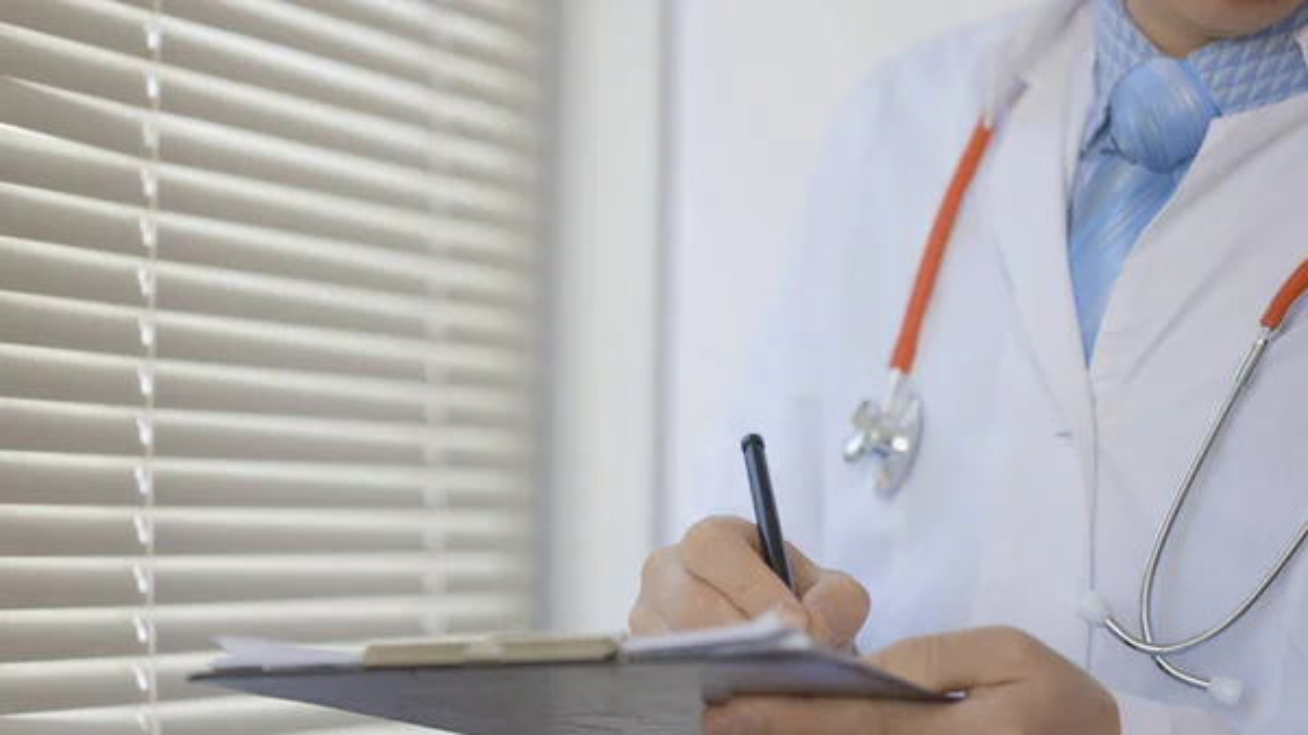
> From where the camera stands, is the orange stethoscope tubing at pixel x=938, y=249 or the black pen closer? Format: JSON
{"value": "black pen"}
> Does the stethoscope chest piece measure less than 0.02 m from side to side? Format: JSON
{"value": false}
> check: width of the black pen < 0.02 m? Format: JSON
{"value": true}
